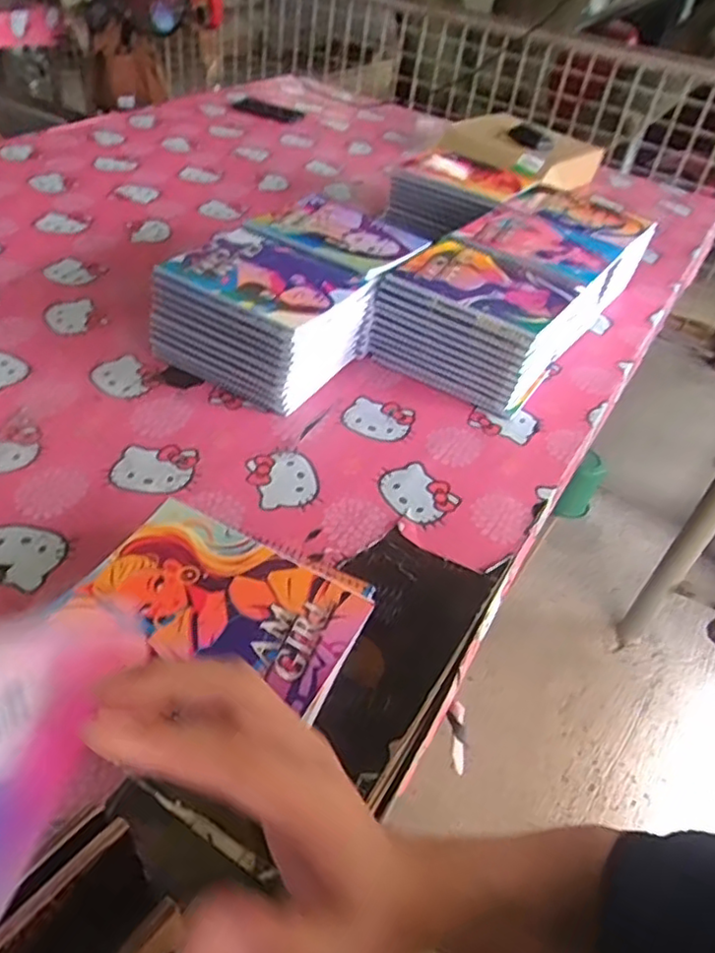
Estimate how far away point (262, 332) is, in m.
0.718
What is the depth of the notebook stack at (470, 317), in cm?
82.4
